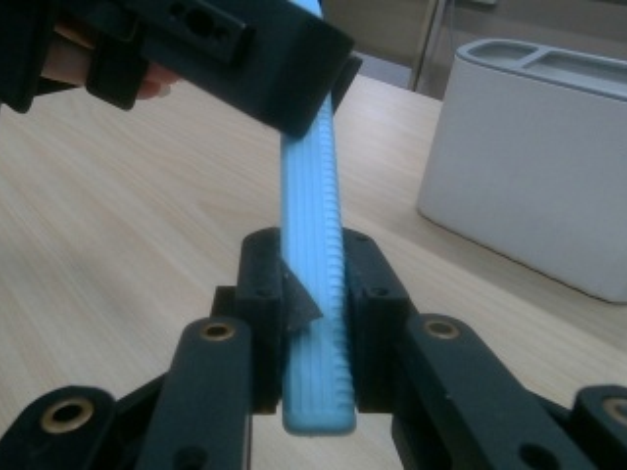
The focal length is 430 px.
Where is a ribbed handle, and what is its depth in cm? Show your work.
Position in the image: (318, 294)
Endpoints: (286, 266), (343, 263)
Size in pixels = √((343 − 286)² + (266 − 263)²) = 57 px
Real size ≈ 1.1 cm
Distance from the camera = focal length × real size ÷ size in pixels = 430 × 1.1 ÷ 57 = 8.3 cm
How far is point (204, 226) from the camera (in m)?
0.289
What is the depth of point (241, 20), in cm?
8.4
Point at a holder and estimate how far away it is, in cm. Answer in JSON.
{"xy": [559, 165], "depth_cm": 22.9}
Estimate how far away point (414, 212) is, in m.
0.313
